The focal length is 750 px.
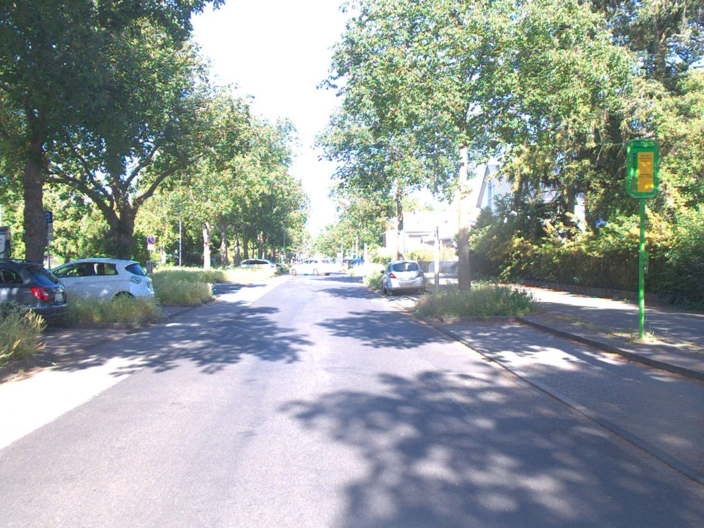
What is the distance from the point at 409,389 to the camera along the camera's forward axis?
9.07 metres

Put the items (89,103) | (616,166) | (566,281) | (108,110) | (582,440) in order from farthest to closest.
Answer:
(616,166), (566,281), (108,110), (89,103), (582,440)

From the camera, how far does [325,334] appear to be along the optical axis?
15239 mm

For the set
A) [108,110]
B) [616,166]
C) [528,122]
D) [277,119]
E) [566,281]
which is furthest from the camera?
[277,119]

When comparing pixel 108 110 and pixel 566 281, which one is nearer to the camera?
pixel 108 110

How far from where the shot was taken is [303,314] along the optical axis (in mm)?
20397

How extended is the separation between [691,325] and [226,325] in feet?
33.3

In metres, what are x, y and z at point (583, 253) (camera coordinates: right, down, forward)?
(8.70, -0.38, 28.02)

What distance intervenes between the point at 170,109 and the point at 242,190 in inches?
929

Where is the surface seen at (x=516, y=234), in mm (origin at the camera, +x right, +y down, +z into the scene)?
(8248, -1437, 37511)

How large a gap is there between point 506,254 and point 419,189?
5573 millimetres

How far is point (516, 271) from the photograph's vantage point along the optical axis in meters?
37.8

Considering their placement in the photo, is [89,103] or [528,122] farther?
[528,122]

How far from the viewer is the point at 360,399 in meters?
8.16

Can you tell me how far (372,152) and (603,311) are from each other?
20505mm

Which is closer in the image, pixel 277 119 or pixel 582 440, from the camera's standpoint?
pixel 582 440

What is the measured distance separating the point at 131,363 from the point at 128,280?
10.2 metres

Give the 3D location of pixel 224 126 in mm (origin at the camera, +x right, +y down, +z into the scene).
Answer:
(-4711, -4849, 27693)

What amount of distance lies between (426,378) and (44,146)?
1342cm

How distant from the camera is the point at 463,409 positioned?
7.91m

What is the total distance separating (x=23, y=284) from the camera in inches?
608

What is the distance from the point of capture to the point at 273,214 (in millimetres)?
67382

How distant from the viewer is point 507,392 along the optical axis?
9147 mm
